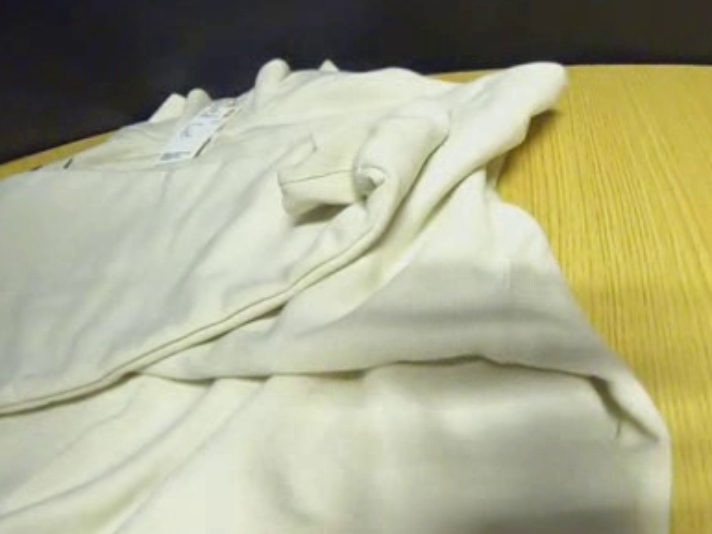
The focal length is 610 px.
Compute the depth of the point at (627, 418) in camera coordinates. 0.16 metres
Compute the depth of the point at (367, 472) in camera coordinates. 0.17 metres
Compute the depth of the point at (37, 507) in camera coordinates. 0.19 metres
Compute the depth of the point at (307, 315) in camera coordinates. 0.22 metres
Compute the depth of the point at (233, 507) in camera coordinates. 0.17 metres
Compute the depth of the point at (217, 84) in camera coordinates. 0.47 metres
